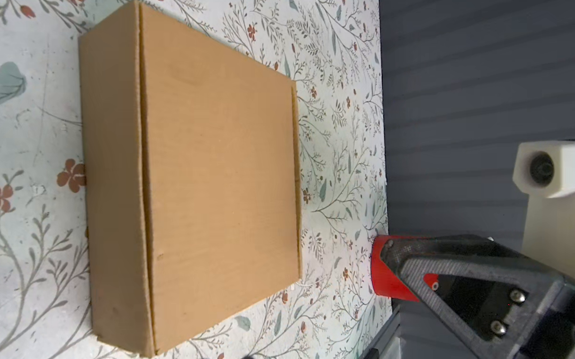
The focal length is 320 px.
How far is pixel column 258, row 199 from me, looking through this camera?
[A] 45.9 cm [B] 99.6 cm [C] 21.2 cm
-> [C] 21.2 cm
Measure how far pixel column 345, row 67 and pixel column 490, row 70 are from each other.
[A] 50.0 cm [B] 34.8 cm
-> [B] 34.8 cm
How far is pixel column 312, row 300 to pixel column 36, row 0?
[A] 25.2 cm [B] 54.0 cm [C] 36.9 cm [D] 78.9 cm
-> [C] 36.9 cm
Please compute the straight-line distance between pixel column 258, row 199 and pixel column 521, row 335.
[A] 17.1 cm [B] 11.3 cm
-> [A] 17.1 cm
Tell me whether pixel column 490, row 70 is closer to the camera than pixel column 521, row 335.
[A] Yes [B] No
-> [B] No
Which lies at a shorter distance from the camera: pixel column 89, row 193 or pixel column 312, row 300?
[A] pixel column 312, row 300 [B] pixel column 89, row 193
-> [B] pixel column 89, row 193
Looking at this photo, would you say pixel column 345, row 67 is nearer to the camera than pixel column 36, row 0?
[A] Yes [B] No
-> [B] No
